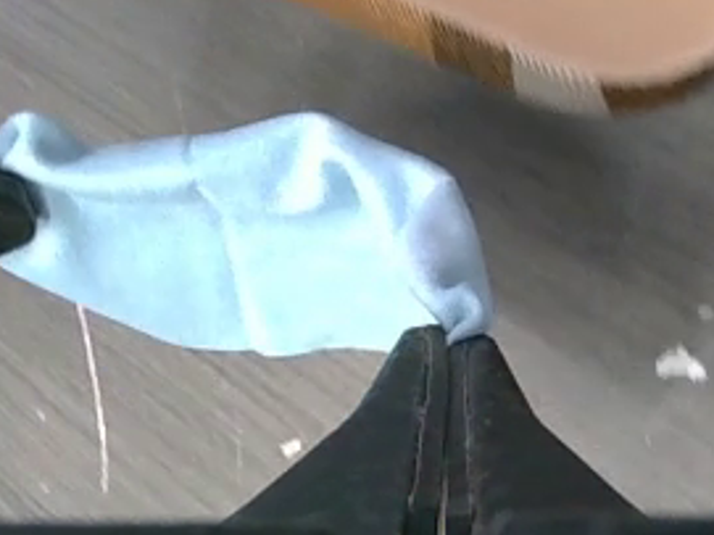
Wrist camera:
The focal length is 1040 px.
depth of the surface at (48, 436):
32.3cm.
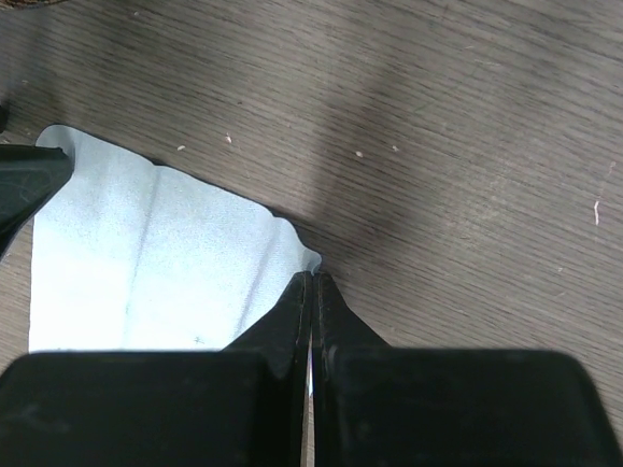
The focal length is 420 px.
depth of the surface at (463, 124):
12.9cm.
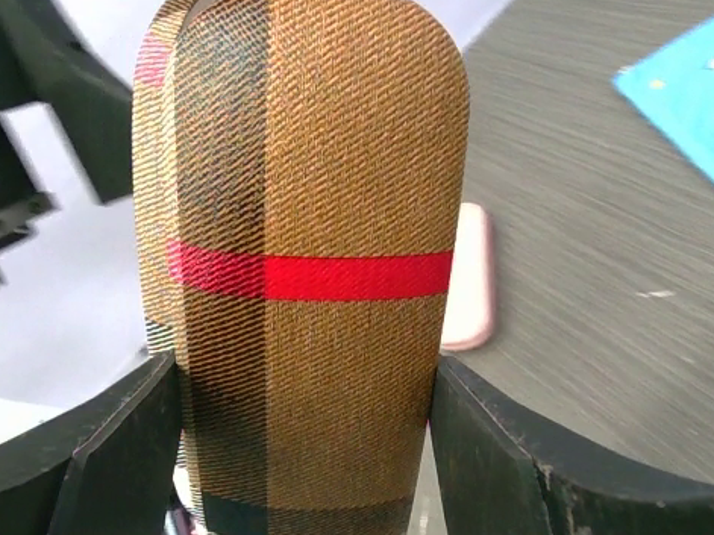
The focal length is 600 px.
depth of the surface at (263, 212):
11.5cm.
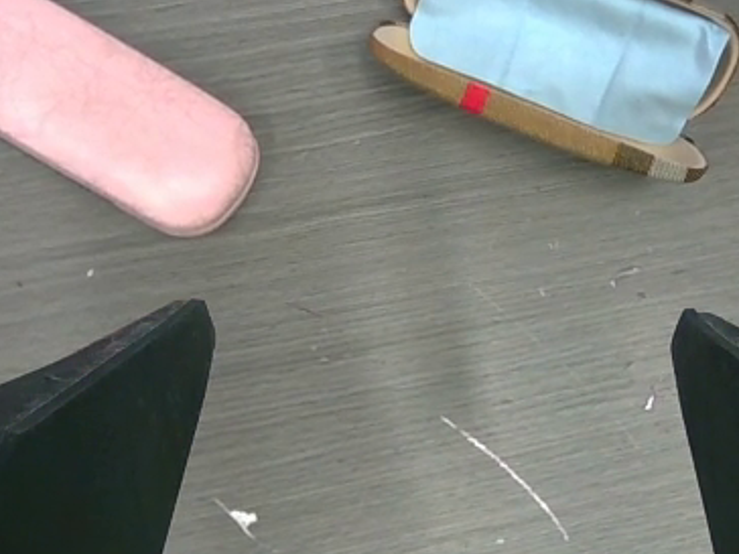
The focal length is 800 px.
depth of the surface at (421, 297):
36.7cm.
